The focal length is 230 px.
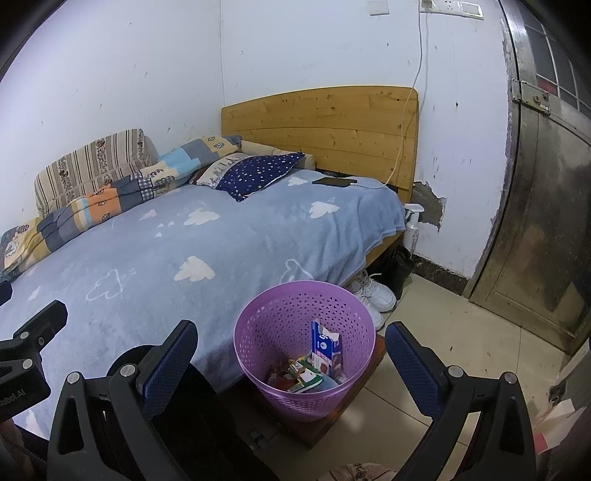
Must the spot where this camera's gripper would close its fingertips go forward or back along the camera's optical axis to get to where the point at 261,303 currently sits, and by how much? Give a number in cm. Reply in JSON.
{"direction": "forward", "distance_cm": 25.3}

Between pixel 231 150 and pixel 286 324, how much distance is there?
100.0 centimetres

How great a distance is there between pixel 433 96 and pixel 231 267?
0.850 meters

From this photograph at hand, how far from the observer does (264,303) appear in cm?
38.6

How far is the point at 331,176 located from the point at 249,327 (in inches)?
28.57

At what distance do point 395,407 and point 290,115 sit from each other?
1.232m

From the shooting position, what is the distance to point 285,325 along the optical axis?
0.429 m

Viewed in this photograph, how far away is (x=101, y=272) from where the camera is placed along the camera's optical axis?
0.461m

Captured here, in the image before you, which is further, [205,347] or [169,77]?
[169,77]

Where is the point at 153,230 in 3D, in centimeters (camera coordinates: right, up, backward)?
(-45.7, 8.1, -64.9)

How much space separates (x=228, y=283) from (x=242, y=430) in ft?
1.307

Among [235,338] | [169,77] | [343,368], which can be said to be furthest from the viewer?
[169,77]

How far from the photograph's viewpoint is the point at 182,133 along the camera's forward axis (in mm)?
1241

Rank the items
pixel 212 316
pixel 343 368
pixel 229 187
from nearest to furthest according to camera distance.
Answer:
pixel 212 316
pixel 343 368
pixel 229 187

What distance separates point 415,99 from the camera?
0.551 m

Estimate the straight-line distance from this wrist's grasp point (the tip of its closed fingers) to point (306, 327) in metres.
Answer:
0.326

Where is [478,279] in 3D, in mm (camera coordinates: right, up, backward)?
(755, -98, -681)

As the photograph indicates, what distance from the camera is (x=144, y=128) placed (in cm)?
104.0

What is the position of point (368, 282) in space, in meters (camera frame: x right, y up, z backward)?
(0.269, -0.094, -0.751)

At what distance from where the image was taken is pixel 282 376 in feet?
1.372

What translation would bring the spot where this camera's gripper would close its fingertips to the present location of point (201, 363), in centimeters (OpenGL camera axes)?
(-14.7, -14.1, -19.2)

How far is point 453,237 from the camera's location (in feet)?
2.368

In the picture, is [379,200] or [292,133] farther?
[292,133]

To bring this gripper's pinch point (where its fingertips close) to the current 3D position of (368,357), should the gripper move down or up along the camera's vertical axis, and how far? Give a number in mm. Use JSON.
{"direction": "down", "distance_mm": 102}

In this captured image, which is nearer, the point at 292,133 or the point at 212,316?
the point at 212,316

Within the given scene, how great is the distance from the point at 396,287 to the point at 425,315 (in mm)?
162

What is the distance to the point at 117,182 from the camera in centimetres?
83.5
